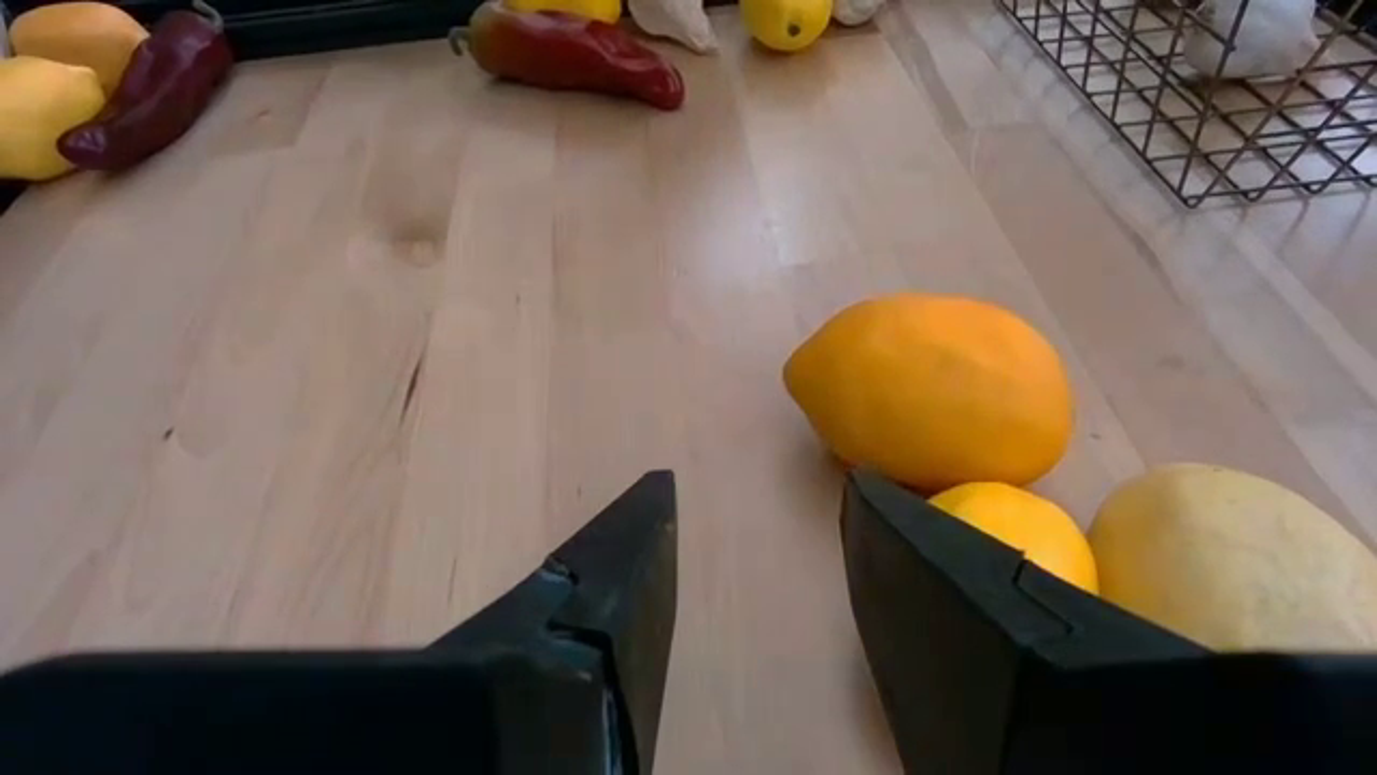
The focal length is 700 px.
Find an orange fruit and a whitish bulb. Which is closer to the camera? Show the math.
Orange fruit: at (930, 388), depth ≈ 18.3 cm
Whitish bulb: at (1253, 33), depth ≈ 32.3 cm
Comparison: 18.3 < 32.3
Closer to the camera: orange fruit
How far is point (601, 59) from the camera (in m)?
0.36
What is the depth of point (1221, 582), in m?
0.14
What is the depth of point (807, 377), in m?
0.20
